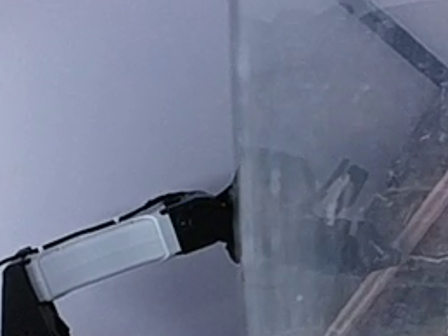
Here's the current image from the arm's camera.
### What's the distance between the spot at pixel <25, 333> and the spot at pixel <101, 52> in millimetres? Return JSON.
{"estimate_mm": 445}

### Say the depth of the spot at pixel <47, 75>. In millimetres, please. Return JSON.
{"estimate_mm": 881}

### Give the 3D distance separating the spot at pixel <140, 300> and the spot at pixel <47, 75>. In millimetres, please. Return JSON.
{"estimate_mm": 377}

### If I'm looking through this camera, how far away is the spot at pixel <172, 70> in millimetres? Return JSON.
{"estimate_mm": 917}

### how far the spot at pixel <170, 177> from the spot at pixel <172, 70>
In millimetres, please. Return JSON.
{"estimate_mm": 167}

